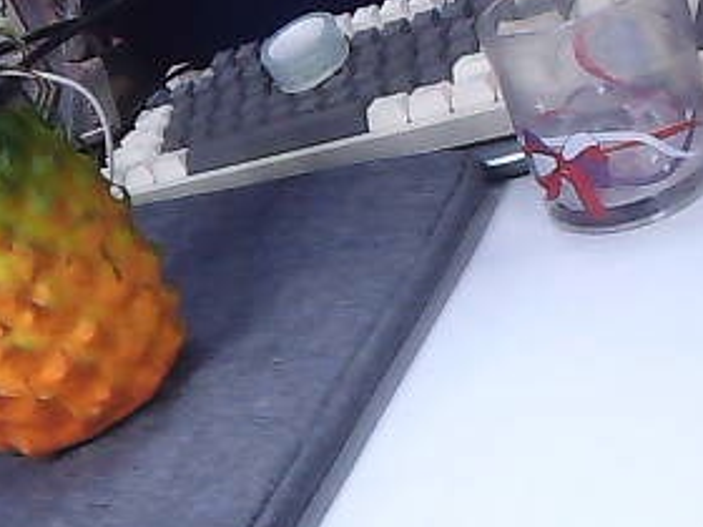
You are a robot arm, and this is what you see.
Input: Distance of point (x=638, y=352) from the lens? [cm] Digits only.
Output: 38.9
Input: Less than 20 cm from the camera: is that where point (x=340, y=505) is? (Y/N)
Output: N
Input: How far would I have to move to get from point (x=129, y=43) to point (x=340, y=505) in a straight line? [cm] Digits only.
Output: 47.2
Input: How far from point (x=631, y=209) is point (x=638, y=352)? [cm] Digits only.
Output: 8.6
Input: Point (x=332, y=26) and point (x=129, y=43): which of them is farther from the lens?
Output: point (x=129, y=43)
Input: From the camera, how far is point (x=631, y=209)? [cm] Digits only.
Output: 45.7
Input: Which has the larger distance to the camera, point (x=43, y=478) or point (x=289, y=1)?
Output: point (x=289, y=1)
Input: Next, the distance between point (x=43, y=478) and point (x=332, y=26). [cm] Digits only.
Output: 32.5
